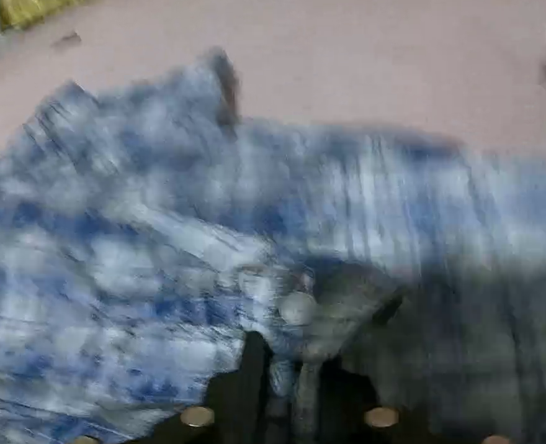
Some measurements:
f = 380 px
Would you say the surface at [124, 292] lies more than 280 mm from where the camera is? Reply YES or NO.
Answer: NO
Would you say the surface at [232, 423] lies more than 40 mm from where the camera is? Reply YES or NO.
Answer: YES
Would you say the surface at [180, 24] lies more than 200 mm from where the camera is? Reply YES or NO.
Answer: YES
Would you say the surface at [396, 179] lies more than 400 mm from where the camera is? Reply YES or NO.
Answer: NO
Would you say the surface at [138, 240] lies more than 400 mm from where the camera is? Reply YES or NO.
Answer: NO
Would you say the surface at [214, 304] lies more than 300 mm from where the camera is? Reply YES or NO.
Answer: NO
